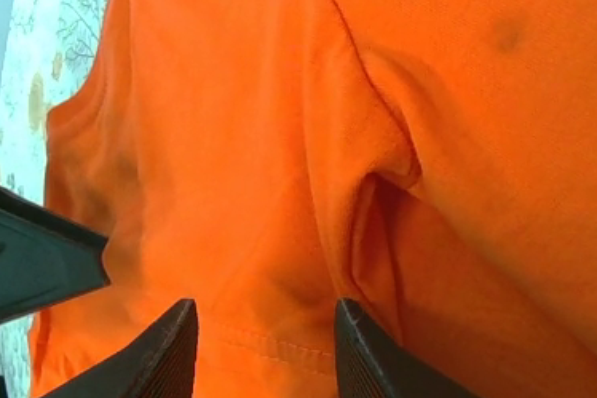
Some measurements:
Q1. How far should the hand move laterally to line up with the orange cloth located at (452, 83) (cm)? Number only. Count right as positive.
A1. 3.9

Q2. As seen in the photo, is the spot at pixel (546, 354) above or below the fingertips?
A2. Below.

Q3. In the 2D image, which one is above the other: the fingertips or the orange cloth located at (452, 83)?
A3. The orange cloth located at (452, 83).

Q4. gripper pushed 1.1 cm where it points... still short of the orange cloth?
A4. Yes.

